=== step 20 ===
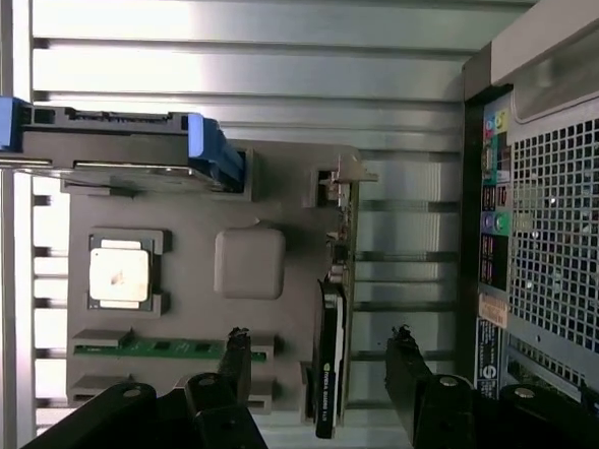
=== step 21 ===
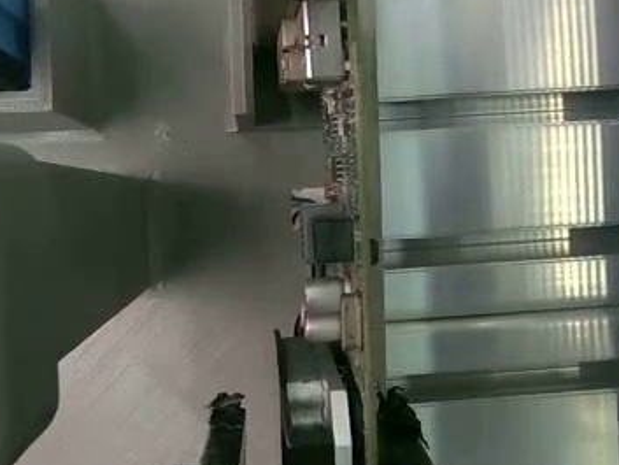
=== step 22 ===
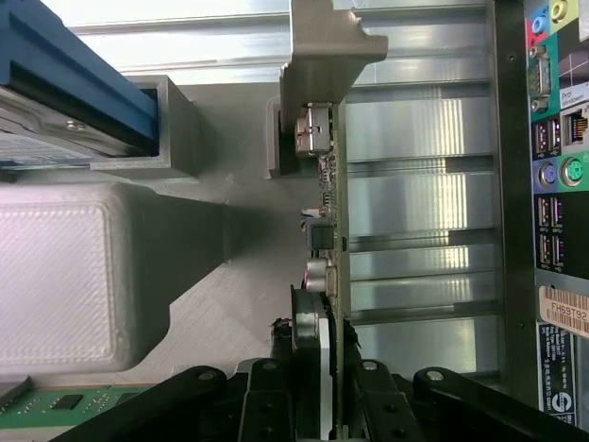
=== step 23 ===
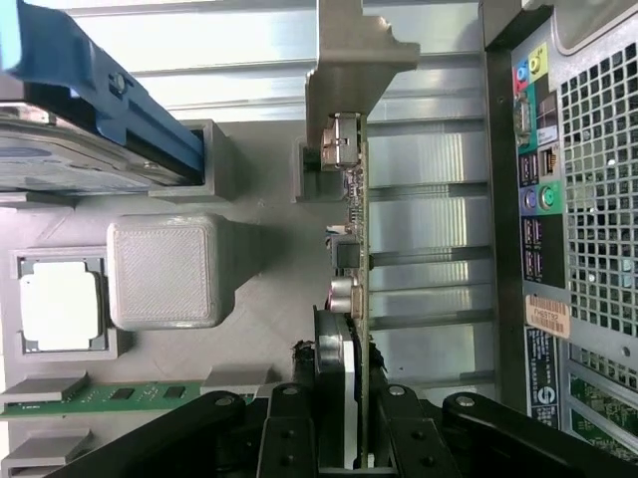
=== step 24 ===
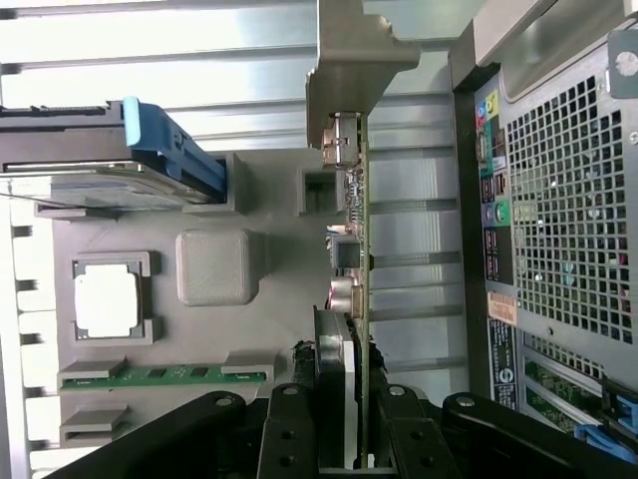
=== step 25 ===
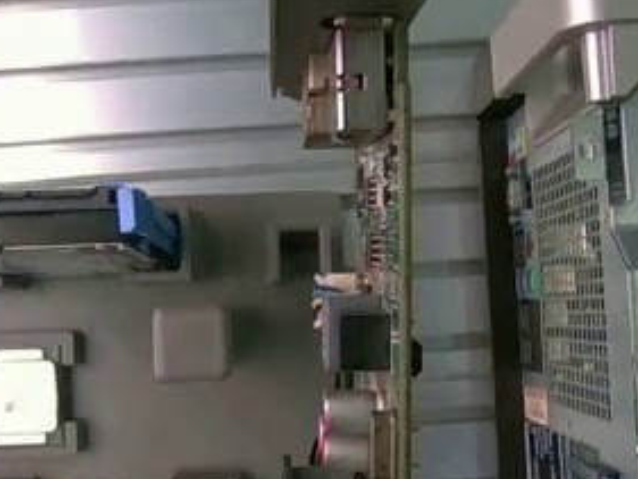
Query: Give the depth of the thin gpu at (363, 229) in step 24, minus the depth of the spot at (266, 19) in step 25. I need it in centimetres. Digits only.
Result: -37.5
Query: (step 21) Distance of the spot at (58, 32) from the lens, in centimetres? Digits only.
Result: 15.4
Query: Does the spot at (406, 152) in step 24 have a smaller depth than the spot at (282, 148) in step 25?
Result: yep
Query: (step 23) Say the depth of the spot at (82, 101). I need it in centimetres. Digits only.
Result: 9.5
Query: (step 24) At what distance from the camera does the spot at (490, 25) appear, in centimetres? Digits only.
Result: 21.7
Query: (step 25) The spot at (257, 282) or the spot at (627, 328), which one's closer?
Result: spot at (627, 328)
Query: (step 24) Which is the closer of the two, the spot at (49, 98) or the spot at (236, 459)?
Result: spot at (236, 459)
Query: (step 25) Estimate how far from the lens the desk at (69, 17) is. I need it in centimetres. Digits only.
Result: 49.5
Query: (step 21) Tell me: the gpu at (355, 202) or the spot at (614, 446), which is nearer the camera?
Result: gpu at (355, 202)
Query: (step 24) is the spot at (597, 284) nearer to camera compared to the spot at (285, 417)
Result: nope
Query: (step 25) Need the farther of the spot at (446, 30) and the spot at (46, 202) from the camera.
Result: spot at (446, 30)
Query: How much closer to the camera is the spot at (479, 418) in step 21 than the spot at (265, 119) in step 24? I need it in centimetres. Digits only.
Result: 8.4
